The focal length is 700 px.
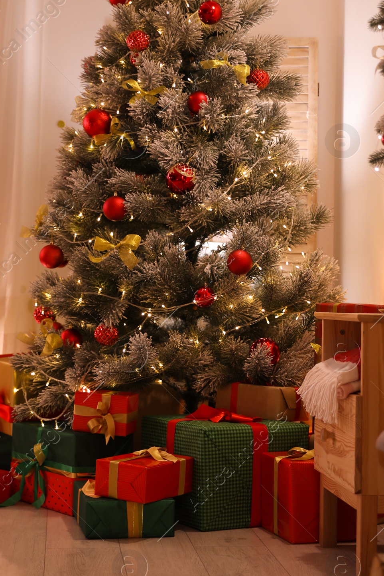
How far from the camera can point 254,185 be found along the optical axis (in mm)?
2486

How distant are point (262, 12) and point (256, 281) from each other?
103cm

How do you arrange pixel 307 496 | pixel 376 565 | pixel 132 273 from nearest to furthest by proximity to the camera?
1. pixel 376 565
2. pixel 307 496
3. pixel 132 273

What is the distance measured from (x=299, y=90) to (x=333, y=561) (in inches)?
69.0

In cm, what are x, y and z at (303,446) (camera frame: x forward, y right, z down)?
(223, 35, 50)

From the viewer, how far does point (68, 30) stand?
325 cm

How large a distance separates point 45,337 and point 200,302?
69 centimetres

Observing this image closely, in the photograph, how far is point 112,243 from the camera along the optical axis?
7.72 ft

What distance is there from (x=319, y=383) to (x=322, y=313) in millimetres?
217

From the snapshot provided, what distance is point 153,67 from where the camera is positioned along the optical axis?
2.35 m

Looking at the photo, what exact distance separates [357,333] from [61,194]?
119 centimetres

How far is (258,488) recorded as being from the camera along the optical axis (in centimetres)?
217

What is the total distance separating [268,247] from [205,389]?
0.53m

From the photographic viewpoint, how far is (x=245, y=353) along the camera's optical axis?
93.2 inches

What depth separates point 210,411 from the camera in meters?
2.28

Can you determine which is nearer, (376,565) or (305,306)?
(376,565)

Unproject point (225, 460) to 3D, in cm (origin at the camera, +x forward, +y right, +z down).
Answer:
(213, 10, 51)

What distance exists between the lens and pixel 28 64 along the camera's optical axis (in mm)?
3172

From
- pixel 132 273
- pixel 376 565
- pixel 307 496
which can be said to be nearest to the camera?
pixel 376 565

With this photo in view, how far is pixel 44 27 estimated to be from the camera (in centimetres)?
321

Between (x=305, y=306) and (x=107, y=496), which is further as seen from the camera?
(x=305, y=306)

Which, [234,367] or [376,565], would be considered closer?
[376,565]

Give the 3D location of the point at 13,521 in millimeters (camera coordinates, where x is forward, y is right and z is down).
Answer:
(2200, -536, 701)
